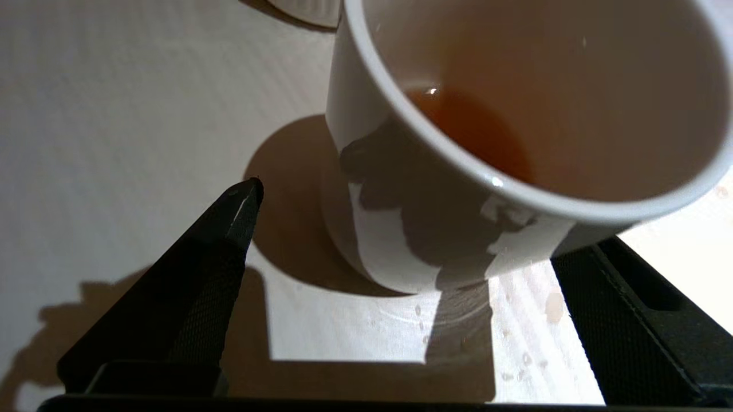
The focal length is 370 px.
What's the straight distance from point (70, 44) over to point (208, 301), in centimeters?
The distance is about 17.9 cm.

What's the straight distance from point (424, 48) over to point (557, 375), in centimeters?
The distance is about 14.9 cm.

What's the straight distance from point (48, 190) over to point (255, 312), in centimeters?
The distance is about 10.2 cm.

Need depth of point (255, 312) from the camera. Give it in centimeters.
Point (255, 312) sits about 15.3 cm away.

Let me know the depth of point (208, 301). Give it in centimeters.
I'd say 8.5 cm.

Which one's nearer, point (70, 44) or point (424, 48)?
Point (424, 48), by the look of it.

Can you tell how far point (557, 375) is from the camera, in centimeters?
Close to 16.4 cm.

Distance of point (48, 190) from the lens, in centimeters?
I'd say 15.5 cm.

